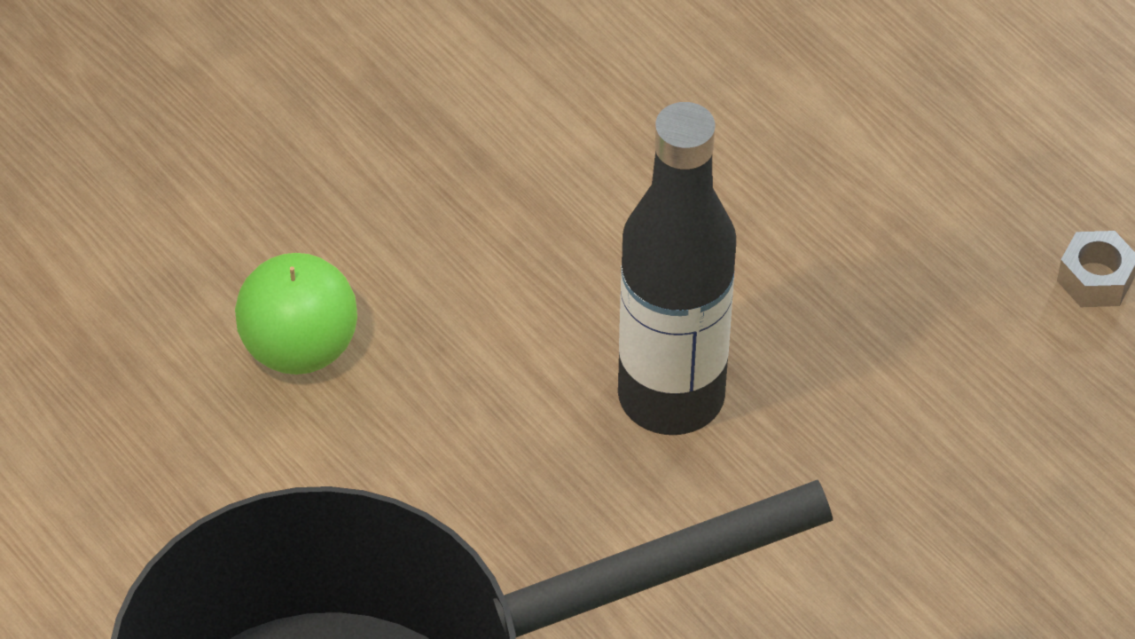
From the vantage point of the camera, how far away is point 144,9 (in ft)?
6.93

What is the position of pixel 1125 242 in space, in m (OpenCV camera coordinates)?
(0.317, -0.043, 1.985)

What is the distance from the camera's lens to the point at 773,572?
6.155 ft

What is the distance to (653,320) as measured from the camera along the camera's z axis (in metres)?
1.85

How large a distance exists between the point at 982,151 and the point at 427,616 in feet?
1.51

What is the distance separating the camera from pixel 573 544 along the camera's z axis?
1.89m

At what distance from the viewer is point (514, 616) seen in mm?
1726

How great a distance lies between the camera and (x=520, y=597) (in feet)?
5.67

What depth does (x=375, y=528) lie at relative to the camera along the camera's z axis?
1.79 metres

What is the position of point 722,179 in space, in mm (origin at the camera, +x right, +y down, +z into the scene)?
(90, -81, 2037)

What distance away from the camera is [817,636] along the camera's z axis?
185.3 cm

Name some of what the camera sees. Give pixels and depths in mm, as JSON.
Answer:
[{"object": "nut", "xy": [1090, 283], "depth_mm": 1968}]

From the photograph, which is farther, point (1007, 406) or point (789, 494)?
point (1007, 406)

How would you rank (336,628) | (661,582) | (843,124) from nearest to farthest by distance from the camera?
(661,582)
(336,628)
(843,124)

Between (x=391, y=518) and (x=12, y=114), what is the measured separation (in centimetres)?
43.4

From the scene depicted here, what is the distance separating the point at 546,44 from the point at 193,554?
0.47 m

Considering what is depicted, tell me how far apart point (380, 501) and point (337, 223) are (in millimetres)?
293

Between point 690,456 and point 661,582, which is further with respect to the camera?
point 690,456
